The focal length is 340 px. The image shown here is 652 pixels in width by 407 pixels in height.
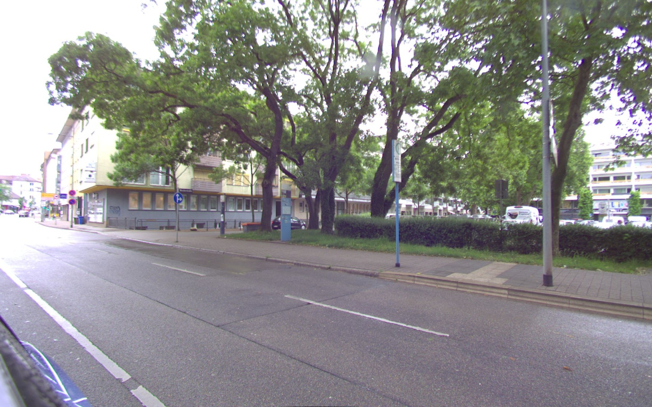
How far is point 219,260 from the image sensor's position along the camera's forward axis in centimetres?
1158

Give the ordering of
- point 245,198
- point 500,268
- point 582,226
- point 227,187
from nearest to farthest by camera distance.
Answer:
point 500,268 → point 582,226 → point 227,187 → point 245,198

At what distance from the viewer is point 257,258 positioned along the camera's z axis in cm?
1203

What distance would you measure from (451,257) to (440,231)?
137 inches

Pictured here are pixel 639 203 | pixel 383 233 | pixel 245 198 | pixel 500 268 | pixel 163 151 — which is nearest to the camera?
pixel 500 268

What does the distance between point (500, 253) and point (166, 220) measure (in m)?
33.5

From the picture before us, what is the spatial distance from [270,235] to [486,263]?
11.9m

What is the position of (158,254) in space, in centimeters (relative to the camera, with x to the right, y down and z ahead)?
(-625, 196, 1303)

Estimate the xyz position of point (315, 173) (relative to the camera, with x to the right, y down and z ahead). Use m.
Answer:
(-0.25, -1.41, 16.97)

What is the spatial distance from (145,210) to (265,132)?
63.7 feet

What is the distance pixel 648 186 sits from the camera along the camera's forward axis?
75.7 m

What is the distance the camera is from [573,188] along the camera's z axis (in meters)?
50.9

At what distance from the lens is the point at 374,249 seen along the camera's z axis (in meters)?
12.9

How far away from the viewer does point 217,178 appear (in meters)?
33.7

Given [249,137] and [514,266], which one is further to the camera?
[249,137]

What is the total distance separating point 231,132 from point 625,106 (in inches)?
795

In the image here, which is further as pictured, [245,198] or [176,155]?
[245,198]

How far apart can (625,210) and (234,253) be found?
96.9 meters

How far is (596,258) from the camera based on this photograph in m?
10.9

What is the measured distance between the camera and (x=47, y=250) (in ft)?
45.1

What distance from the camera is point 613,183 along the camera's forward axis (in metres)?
78.7

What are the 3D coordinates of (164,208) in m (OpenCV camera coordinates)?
(-16.80, 0.68, 36.27)

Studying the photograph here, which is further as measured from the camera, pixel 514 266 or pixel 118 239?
pixel 118 239
